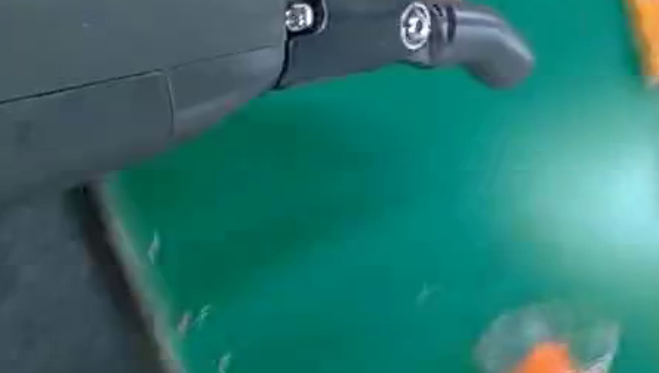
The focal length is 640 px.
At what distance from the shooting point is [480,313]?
0.31 metres

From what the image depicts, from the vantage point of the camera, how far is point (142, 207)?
20.9 cm

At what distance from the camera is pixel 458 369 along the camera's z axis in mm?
302

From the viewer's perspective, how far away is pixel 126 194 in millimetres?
206

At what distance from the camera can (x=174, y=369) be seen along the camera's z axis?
0.21 meters

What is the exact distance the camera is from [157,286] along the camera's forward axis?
21.1 centimetres

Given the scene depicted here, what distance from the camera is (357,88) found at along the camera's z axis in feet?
0.88

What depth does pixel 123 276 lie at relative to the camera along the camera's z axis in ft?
0.68
